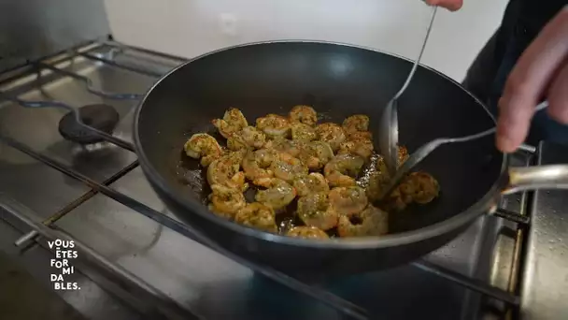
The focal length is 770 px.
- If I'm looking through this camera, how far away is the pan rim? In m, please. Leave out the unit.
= 0.482
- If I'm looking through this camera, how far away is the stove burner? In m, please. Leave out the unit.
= 0.760
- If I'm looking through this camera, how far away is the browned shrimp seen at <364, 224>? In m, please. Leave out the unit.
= 0.601
